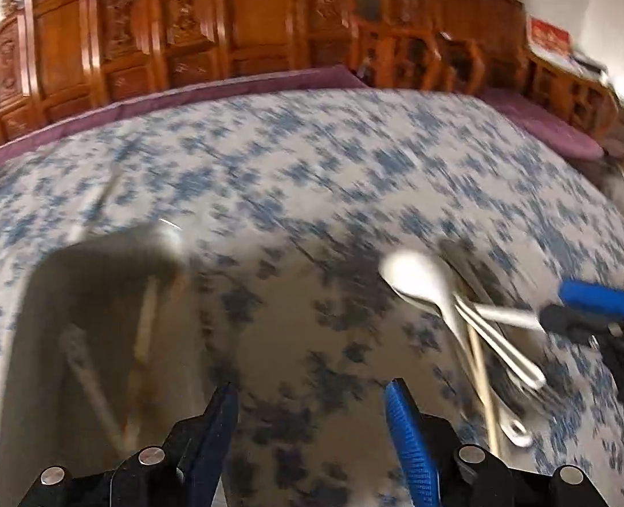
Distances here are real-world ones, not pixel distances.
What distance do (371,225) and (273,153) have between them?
0.547 ft

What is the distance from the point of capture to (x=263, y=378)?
0.655 feet

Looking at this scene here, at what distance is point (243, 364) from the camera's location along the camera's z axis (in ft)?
0.68

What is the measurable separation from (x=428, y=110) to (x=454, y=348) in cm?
48.2

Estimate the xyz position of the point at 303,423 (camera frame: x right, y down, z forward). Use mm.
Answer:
(-5, 94, 180)

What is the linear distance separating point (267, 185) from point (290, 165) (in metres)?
0.05

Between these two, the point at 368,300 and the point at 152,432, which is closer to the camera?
the point at 152,432

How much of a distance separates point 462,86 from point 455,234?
702 millimetres

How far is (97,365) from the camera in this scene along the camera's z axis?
0.20 m

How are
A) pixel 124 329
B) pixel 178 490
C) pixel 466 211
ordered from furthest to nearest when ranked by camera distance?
pixel 466 211, pixel 124 329, pixel 178 490

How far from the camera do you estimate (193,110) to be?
21.12 inches

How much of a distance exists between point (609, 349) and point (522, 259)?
18.7 centimetres

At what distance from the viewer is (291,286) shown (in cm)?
25.5

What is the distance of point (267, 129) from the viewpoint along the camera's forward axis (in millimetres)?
464

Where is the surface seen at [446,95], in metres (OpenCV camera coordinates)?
(0.278, -0.340, 0.655)

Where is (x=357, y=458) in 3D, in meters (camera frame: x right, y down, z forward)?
(0.025, 0.109, 0.165)

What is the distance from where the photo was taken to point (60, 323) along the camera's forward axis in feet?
0.69

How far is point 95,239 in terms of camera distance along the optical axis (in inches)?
8.50

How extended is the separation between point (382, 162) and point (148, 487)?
0.39m

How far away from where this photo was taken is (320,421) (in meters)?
0.18

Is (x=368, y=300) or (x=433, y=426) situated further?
(x=368, y=300)

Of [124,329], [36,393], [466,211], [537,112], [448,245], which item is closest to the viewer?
[36,393]
